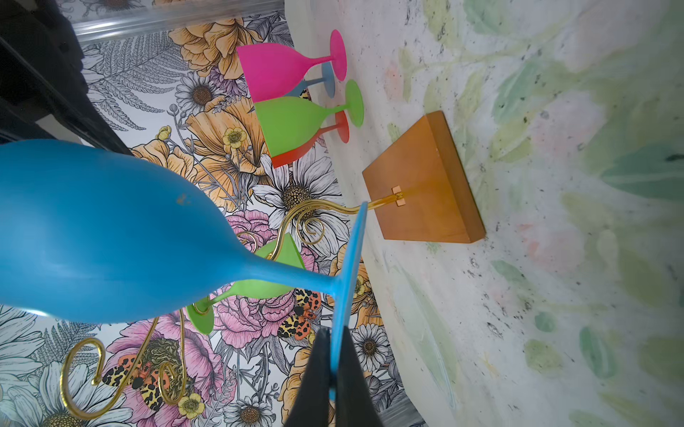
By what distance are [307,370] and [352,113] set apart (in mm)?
425

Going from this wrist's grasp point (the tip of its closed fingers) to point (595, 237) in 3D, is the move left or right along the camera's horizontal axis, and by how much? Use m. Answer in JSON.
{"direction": "right", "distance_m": 0.159}

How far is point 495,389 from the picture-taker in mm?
285

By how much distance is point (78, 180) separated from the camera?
0.098 m

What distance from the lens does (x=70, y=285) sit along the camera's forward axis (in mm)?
90

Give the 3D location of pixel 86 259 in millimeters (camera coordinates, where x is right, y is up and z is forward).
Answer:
(-92, -19, 90)

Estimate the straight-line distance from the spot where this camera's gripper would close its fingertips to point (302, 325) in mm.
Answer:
656

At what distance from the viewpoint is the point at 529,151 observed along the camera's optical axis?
0.167 meters

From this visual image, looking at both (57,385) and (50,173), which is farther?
(57,385)

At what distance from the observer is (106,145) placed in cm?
14.7

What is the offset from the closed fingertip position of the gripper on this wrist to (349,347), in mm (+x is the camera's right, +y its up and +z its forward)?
(6, 7, -15)

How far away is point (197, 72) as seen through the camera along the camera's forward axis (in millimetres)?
691

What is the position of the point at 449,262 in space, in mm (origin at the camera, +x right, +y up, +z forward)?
(142, -66, 296)

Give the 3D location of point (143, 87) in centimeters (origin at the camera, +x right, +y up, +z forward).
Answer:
(-52.3, 30.5, 66.4)

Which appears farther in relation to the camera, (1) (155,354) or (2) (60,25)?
(1) (155,354)

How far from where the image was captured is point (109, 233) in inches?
3.66

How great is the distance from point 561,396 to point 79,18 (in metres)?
1.100

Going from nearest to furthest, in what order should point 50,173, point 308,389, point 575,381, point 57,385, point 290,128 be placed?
point 308,389 < point 50,173 < point 575,381 < point 290,128 < point 57,385

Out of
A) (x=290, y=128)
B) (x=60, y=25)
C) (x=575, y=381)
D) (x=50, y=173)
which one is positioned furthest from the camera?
(x=290, y=128)

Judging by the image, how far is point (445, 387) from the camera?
0.419 metres

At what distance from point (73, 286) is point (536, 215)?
261mm

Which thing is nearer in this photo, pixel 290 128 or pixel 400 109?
pixel 400 109

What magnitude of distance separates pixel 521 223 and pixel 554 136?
67 mm

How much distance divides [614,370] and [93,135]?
0.360m

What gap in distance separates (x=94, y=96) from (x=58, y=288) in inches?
32.49

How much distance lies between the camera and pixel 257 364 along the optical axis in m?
0.659

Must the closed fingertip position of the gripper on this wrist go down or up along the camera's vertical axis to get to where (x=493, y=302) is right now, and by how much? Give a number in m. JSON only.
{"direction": "down", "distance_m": 0.042}
